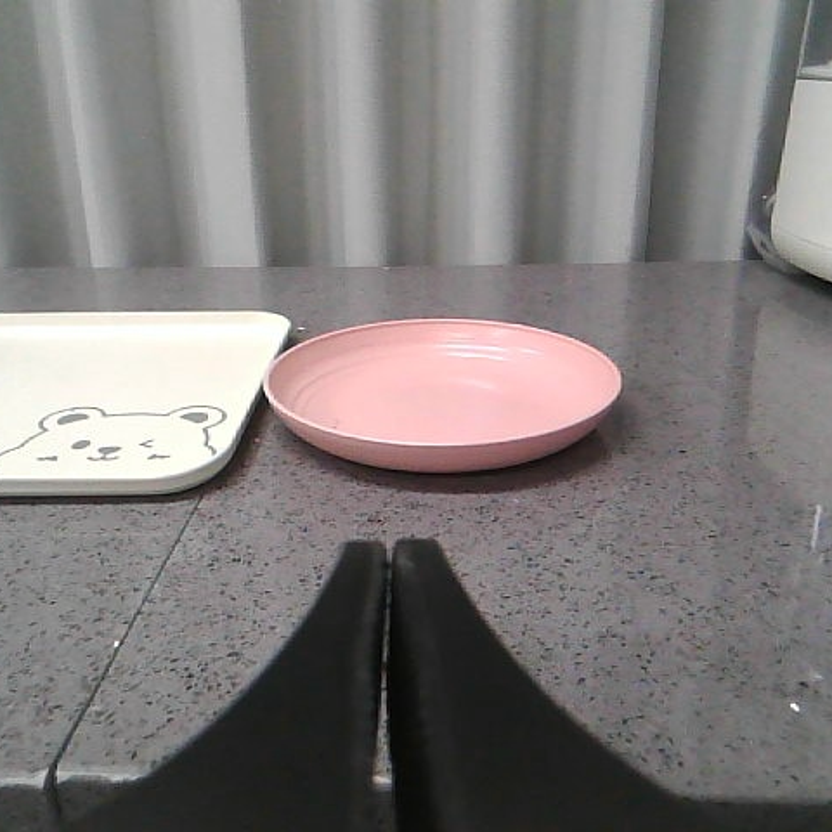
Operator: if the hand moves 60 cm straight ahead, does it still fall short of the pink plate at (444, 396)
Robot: no
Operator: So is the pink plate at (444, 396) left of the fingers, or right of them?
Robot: right
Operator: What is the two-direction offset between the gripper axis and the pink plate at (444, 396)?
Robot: right 3.5 cm, down 11.2 cm
